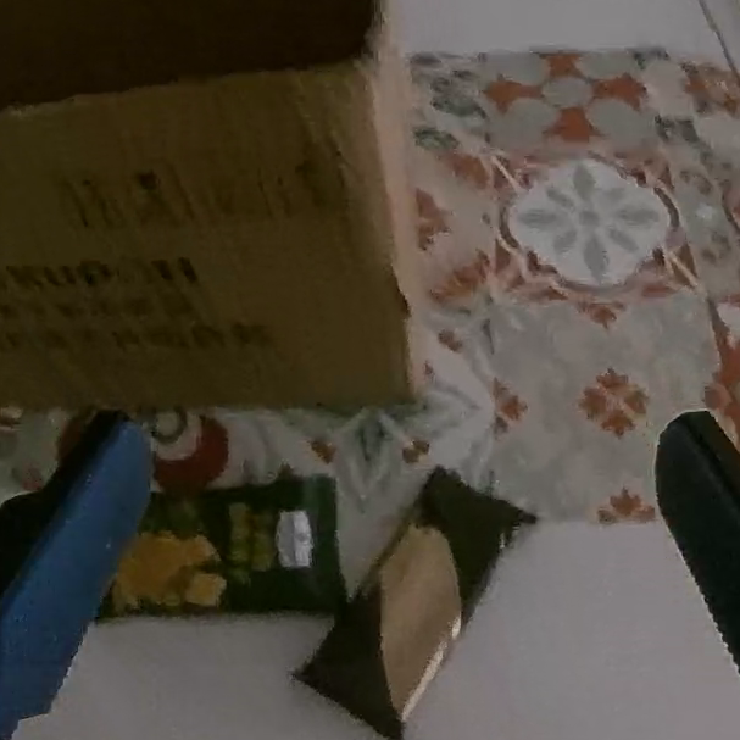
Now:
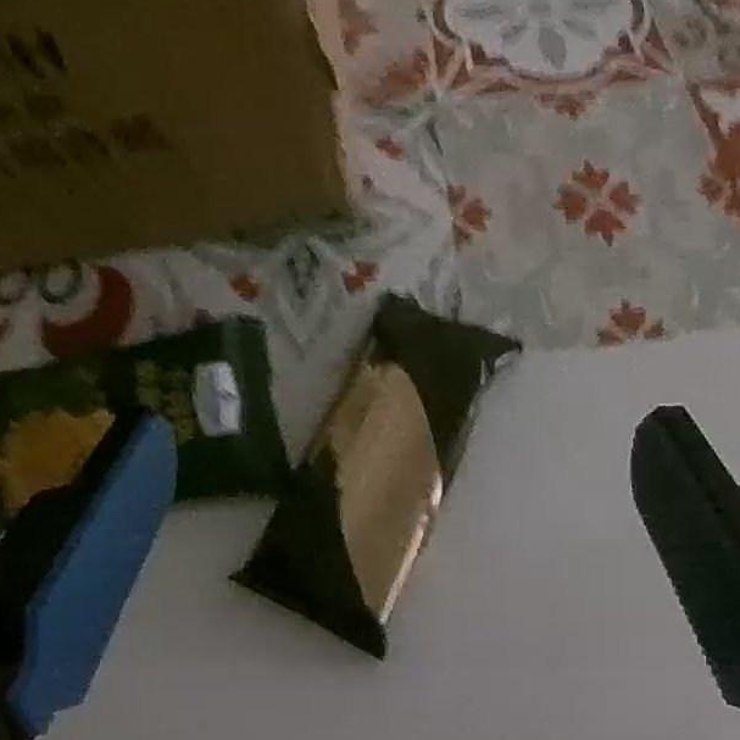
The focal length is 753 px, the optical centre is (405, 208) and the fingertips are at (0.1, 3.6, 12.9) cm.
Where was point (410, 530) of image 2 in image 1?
[432, 652]
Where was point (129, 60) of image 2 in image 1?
[250, 286]
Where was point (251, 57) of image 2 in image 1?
[346, 293]
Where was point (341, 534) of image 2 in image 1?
[380, 650]
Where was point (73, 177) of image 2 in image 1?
[192, 354]
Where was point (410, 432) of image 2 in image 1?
[441, 579]
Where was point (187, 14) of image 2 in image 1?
[299, 261]
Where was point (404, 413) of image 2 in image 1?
[438, 565]
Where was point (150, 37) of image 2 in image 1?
[269, 273]
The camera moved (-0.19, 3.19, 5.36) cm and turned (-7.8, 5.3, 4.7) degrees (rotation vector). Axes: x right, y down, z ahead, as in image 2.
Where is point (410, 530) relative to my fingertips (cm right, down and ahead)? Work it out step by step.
Same point in image 1: (432, 652)
Lens distortion: too large to triangulate
Depth ≈ 15.9 cm
Right of the camera ≈ 0.1 cm
Down from the camera ≈ 7.3 cm
Offset = (right, down, depth) - fingertips = (0.1, 7.3, 15.9) - (0.1, 3.6, 12.9) = (0.0, 3.7, 3.0) cm
Would the fingertips close on that exact spot? no
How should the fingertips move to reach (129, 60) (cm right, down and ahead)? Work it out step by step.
Same point in image 1: (250, 286)
Lens distortion: too large to triangulate
Depth ≈ 16.2 cm
Right of the camera ≈ -6.3 cm
Down from the camera ≈ -3.4 cm
Offset = (right, down, depth) - fingertips = (-6.3, -3.4, 16.2) - (0.1, 3.6, 12.9) = (-6.4, -7.0, 3.3) cm
Would the fingertips close on that exact spot? no
